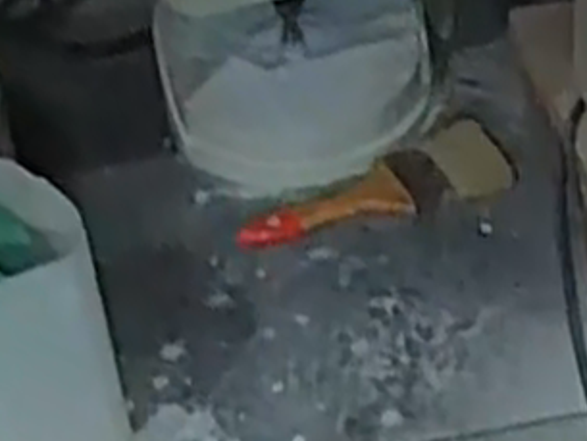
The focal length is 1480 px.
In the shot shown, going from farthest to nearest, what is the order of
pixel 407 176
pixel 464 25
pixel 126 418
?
pixel 464 25 → pixel 407 176 → pixel 126 418

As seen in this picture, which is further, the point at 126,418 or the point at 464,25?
the point at 464,25

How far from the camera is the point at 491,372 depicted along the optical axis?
917 mm

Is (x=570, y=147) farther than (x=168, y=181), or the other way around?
(x=168, y=181)

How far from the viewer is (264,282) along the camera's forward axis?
1.001 meters

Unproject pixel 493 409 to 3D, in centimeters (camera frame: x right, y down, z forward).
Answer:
(12.1, 11.4, 89.6)

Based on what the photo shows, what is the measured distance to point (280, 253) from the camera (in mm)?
1017

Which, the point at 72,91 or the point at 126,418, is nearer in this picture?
the point at 126,418

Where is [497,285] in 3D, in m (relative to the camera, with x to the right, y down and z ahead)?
(0.135, 0.043, 0.977)

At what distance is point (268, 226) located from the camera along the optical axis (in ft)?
3.397

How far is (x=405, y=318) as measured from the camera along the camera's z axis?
96.5 cm

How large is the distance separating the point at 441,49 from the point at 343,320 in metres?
0.274

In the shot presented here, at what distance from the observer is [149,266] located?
102.3 cm

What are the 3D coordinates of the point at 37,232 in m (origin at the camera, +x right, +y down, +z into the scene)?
(-0.146, 0.007, 0.843)

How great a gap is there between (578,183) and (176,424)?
296 millimetres

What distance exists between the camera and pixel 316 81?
111.4cm

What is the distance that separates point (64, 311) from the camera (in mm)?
804

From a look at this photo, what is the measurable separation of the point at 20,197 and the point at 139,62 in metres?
0.293

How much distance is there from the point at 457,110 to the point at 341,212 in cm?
14.6

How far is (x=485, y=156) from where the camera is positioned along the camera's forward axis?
1.052m

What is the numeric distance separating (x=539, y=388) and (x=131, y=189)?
1.108 ft

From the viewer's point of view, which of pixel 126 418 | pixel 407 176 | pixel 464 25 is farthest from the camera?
pixel 464 25

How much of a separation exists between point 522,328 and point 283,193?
22.2 centimetres
